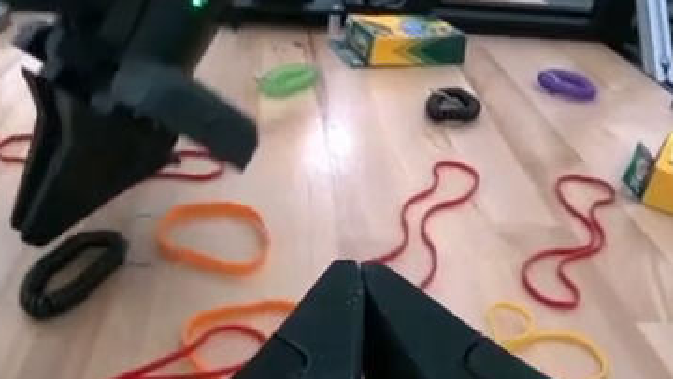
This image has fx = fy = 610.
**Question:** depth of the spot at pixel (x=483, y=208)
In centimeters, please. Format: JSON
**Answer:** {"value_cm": 37.2}

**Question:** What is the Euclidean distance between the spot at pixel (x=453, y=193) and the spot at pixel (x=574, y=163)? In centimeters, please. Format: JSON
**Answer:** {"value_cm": 11.0}

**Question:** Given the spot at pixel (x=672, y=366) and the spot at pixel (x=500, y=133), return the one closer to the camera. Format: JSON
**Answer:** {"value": "spot at pixel (x=672, y=366)"}

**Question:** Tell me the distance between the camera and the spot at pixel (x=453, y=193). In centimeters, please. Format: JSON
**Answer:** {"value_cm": 38.4}

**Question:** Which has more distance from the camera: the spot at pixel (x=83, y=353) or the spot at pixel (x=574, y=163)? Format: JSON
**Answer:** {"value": "spot at pixel (x=574, y=163)"}

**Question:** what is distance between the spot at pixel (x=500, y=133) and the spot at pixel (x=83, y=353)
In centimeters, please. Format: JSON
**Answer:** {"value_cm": 33.5}

